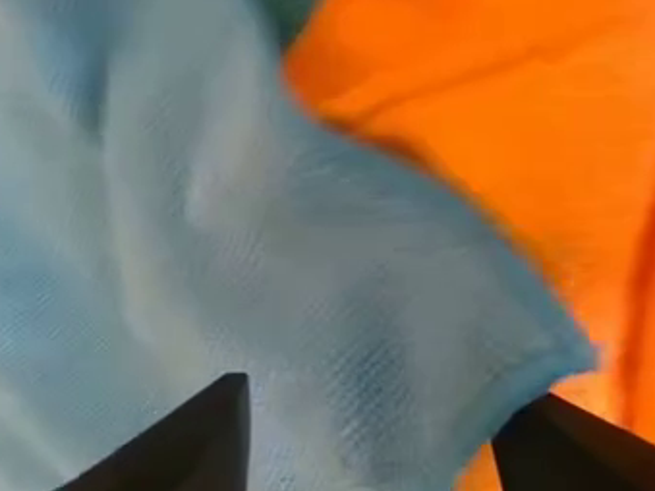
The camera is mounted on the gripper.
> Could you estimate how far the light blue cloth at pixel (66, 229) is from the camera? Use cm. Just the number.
19.1
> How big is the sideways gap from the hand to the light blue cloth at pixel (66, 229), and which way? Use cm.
8.9 left
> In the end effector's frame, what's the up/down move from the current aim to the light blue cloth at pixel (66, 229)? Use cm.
0.7 up
